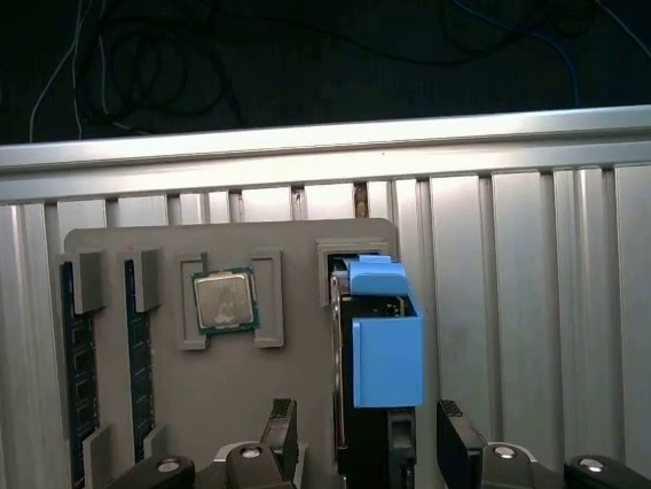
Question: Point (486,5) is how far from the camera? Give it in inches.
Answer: approx. 42.5 in

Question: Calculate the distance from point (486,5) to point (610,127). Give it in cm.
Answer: approx. 97.4 cm

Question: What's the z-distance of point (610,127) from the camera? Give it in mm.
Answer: approx. 278 mm

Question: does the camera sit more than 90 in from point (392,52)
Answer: no

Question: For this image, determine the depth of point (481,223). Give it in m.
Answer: approx. 0.288 m

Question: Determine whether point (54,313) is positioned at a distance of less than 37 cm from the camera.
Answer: yes

